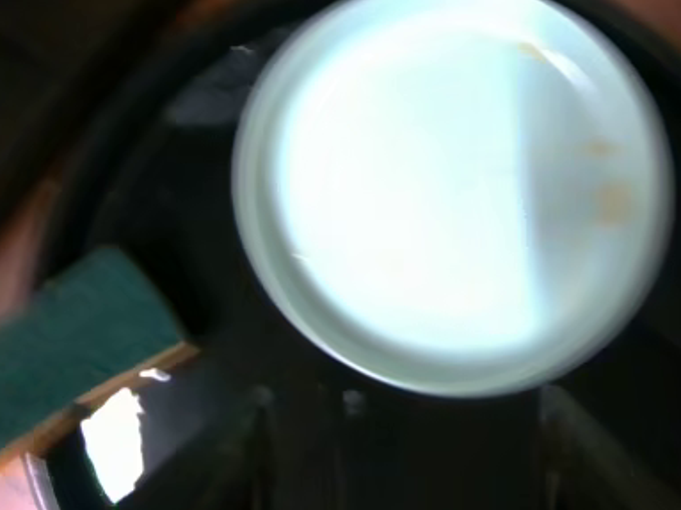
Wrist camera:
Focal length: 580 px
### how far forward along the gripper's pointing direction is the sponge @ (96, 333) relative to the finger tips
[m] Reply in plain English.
The forward distance from the fingertips along the gripper's axis to the sponge @ (96, 333) is 0.120 meters.

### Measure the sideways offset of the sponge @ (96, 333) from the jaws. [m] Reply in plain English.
The left/right displacement of the sponge @ (96, 333) relative to the tool tip is 0.122 meters to the left.

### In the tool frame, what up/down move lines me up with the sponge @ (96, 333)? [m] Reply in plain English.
In gripper coordinates, the vertical correction needed to align with the sponge @ (96, 333) is 0.065 meters down.

